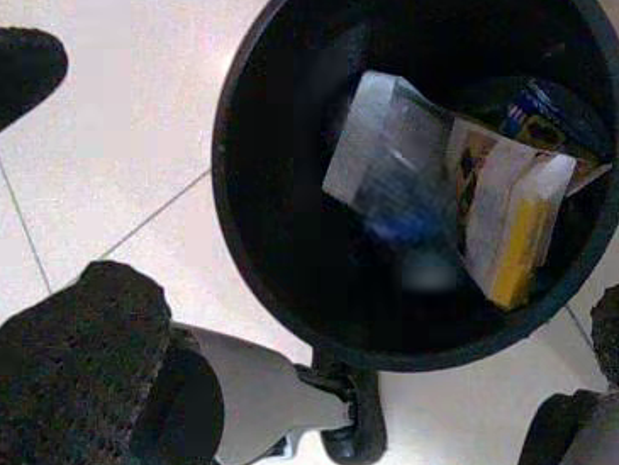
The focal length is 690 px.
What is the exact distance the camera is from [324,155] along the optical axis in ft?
1.81

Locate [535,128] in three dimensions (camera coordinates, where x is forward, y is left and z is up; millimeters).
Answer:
(560, -188, 87)

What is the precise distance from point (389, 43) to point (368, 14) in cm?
4.3

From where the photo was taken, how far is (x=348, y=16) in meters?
0.48

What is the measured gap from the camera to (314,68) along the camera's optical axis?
51.1cm

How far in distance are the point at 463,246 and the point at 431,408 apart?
191mm

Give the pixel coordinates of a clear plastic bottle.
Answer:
(390, 196)

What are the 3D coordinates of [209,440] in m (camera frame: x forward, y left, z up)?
(0.393, 0.056, -0.118)

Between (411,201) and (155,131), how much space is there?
0.37m

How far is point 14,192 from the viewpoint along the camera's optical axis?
37.03 inches

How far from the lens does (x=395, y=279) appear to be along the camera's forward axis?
56.3 centimetres

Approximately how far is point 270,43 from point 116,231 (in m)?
0.45

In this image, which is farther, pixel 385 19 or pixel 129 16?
pixel 129 16

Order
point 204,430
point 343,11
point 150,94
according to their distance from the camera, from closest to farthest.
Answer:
point 204,430
point 343,11
point 150,94

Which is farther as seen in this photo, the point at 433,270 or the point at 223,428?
the point at 433,270

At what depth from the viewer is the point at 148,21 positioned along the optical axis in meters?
0.80

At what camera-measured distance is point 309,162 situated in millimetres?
542

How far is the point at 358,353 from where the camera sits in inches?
15.94
